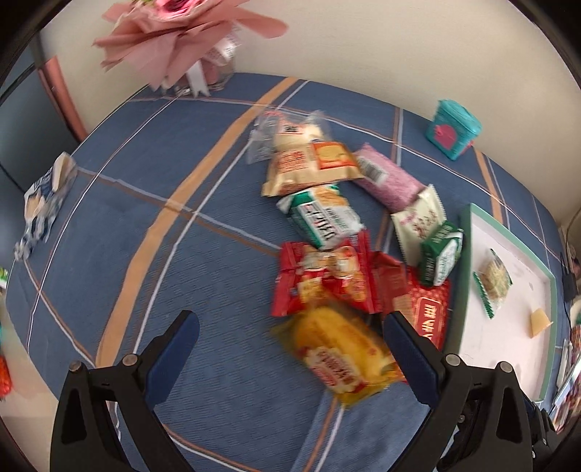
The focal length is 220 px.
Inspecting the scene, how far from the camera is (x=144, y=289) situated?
0.187 metres

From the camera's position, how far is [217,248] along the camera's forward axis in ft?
0.686

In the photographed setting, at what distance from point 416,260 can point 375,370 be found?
0.414 ft

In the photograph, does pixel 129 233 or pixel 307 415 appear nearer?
pixel 307 415

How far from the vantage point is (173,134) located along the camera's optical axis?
0.283 m

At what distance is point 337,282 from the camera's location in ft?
0.522

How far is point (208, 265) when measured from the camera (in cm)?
20.1

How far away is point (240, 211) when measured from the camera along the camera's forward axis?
227 millimetres

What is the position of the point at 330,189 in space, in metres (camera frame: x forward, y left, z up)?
(0.221, -0.042, 0.061)

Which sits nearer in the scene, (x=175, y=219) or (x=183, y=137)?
(x=175, y=219)

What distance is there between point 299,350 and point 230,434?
107mm

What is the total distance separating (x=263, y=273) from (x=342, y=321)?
0.086 meters

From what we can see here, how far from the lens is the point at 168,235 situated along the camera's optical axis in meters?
0.212

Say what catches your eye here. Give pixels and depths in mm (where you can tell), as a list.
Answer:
- pink packet [387, 176]: 219 mm
- yellow packet [338, 358]: 128 mm
- blue-white wrapper [45, 198]

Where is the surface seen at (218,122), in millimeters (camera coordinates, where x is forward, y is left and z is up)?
(293, 109, 196)

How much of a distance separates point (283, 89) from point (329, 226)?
324 mm

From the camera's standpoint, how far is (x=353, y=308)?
15.8cm

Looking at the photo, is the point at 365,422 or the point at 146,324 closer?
the point at 365,422
